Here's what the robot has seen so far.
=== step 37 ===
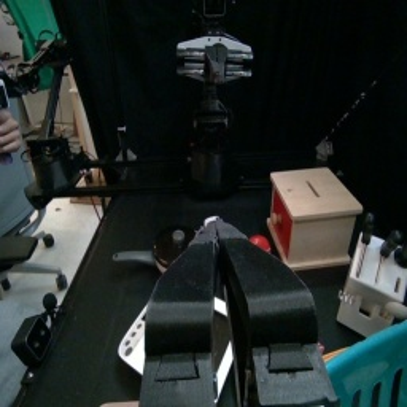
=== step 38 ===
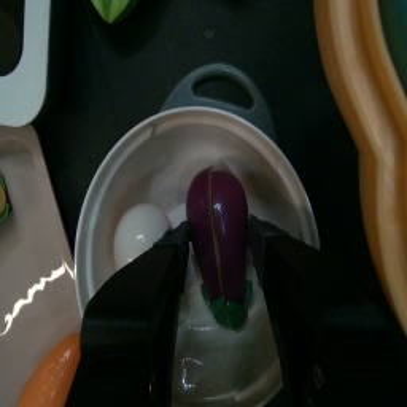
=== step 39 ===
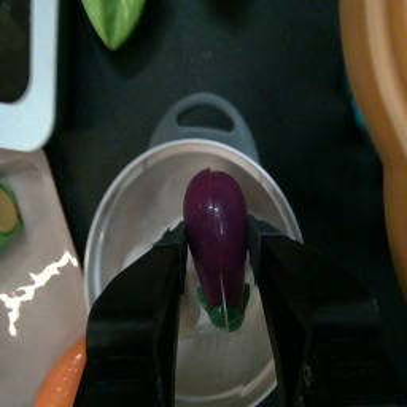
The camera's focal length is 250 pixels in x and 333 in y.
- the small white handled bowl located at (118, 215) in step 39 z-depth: 14.0 cm
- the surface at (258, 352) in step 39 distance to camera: 14.8 cm
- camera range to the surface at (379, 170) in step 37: 67.6 cm
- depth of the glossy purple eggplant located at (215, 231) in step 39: 12.2 cm
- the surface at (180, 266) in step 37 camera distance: 9.3 cm
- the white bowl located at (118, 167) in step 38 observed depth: 12.4 cm
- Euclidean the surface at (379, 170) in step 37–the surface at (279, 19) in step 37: 43.8 cm
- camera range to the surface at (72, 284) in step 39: 17.3 cm
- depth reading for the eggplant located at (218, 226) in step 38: 13.1 cm
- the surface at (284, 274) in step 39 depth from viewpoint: 9.0 cm
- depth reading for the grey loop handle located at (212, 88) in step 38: 15.1 cm
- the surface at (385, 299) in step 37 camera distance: 38.1 cm
